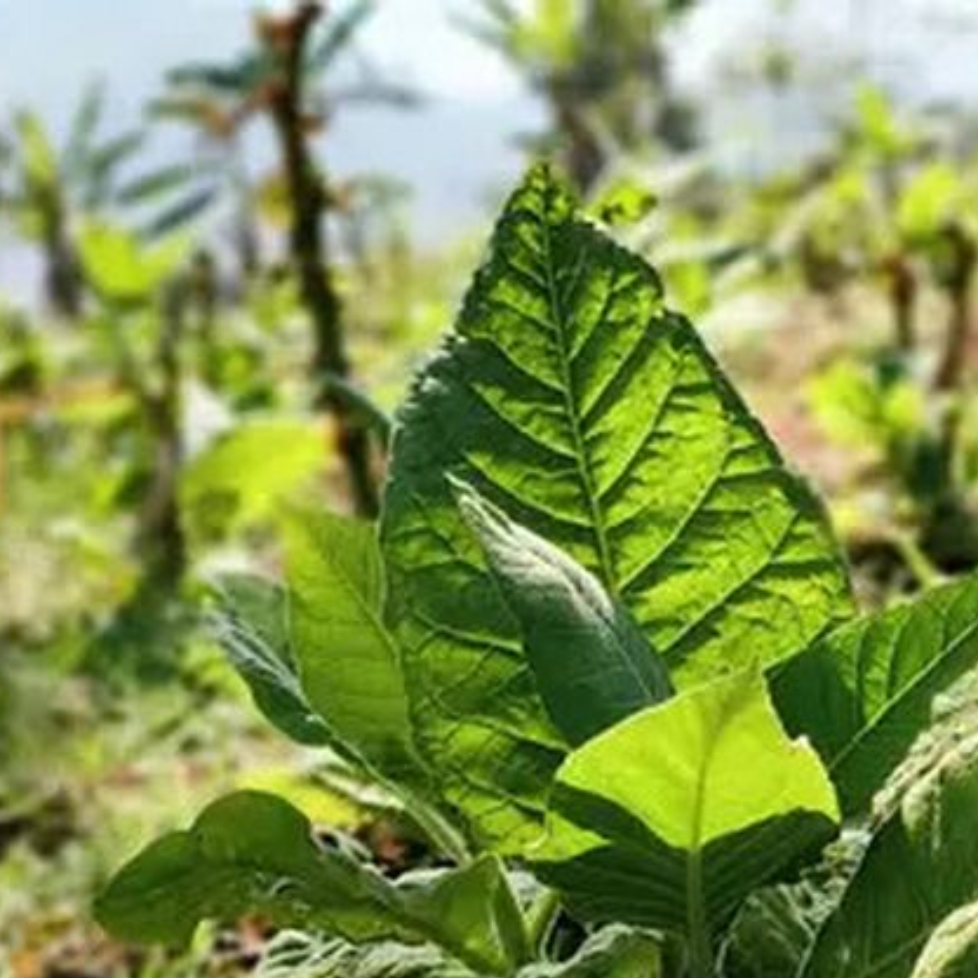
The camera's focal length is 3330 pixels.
object width the green tobacco leaf at (586, 485): 6.1 inches
the green tobacco leaf at (586, 485) distance from viewpoint: 46.5 inches
